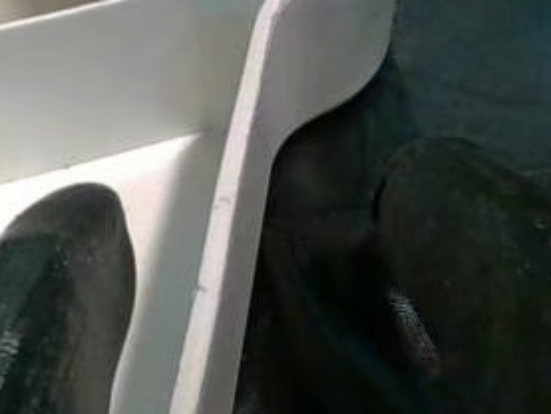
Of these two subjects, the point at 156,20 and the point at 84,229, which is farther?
the point at 156,20

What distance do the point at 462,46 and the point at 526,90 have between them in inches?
0.70

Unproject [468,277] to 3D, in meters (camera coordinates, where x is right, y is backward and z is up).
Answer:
(0.019, -0.082, -0.007)

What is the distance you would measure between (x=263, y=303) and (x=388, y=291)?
0.061 ft

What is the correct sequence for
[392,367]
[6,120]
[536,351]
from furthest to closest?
[6,120], [392,367], [536,351]

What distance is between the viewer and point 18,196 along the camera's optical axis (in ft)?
0.52

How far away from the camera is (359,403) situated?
11.0cm

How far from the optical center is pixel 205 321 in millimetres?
85

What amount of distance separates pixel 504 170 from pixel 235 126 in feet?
0.13

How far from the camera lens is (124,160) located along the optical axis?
6.34 inches

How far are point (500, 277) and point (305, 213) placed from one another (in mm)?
70

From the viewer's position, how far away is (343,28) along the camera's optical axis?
14.7cm

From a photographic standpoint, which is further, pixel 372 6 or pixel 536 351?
pixel 372 6

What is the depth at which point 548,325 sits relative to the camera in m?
0.07

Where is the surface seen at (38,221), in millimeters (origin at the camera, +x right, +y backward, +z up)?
(-25, -84, -2)

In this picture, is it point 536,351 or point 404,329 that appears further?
point 404,329

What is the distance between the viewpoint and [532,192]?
0.274ft

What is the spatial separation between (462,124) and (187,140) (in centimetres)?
5.3

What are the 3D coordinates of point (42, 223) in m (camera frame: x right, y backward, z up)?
(-0.025, -0.084, -0.002)

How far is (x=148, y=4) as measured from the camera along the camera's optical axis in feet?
0.47

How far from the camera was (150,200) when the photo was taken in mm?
152

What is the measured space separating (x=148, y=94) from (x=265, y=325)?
58 mm

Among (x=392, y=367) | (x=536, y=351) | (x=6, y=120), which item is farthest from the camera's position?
(x=6, y=120)
